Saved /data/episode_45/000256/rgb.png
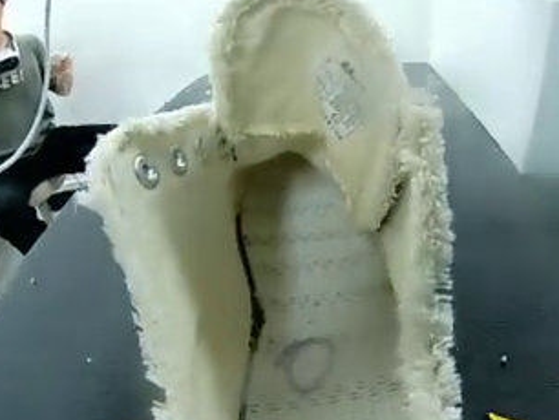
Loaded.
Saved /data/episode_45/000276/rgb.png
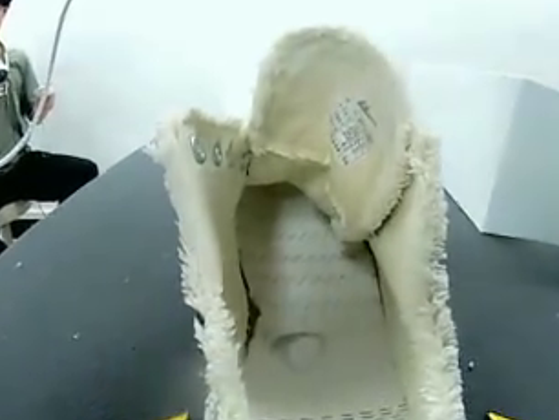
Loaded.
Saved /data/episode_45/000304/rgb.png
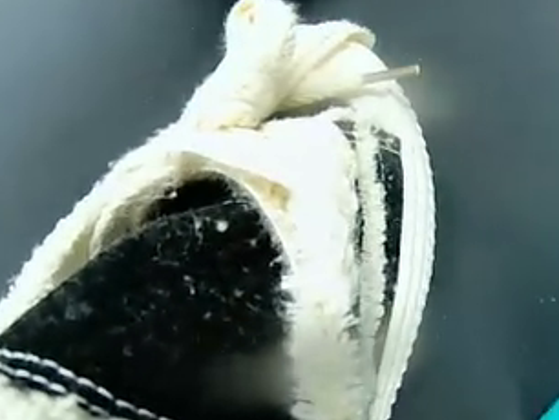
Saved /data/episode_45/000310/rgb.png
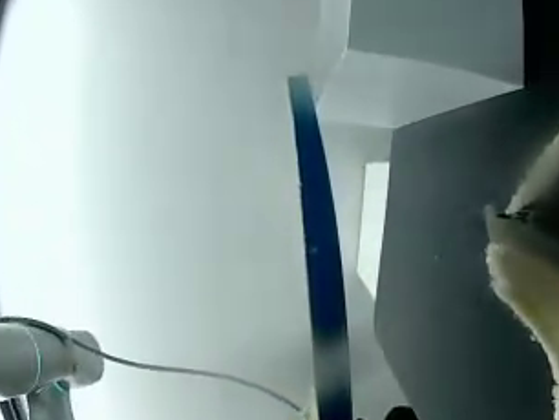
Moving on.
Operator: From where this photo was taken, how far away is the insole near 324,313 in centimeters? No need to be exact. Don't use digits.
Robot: nine centimetres
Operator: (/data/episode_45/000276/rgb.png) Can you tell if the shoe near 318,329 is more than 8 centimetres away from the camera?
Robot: yes
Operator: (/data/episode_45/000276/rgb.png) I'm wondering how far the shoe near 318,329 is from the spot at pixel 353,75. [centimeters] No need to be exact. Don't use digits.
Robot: eleven centimetres
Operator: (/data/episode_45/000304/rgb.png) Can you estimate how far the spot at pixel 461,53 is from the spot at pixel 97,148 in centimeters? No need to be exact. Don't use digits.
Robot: twenty-three centimetres
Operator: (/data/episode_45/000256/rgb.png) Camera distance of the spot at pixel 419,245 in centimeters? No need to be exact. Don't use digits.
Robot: nine centimetres
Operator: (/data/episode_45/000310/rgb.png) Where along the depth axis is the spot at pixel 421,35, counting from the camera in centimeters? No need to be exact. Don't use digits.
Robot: twenty-five centimetres
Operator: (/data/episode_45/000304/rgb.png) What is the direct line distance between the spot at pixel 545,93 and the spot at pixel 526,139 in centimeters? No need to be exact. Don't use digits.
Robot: four centimetres
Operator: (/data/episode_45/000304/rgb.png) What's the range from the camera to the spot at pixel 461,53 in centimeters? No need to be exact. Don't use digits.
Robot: twenty-one centimetres
